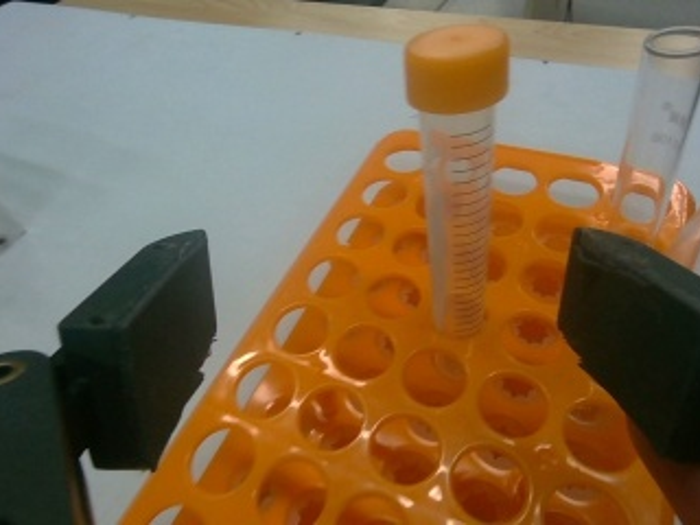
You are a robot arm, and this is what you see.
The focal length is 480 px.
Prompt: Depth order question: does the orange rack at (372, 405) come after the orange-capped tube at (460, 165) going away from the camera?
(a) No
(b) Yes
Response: (b)

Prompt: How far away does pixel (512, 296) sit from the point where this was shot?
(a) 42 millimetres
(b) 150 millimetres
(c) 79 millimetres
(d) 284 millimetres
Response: (b)

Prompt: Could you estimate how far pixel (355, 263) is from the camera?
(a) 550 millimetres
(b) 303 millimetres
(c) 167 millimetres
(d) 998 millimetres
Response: (c)

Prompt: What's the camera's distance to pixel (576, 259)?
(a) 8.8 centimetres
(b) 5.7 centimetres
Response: (a)

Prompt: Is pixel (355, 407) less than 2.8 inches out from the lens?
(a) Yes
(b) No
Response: (b)

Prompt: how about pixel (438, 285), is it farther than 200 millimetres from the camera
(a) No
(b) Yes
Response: (a)

